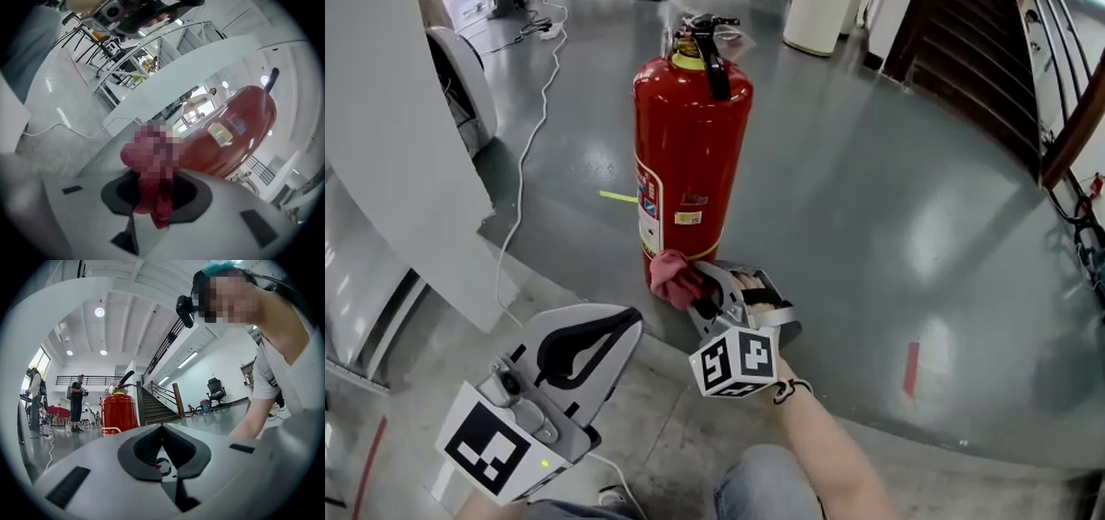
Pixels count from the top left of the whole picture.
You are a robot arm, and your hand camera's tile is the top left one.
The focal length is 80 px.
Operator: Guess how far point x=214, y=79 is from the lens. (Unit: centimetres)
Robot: 447.8
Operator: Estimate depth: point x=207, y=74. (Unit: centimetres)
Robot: 50.5
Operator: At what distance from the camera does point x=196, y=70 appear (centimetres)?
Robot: 49.7
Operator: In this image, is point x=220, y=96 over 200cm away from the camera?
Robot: Yep
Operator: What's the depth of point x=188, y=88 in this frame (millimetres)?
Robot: 551
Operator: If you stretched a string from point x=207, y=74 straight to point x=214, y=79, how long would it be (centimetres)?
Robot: 636.0
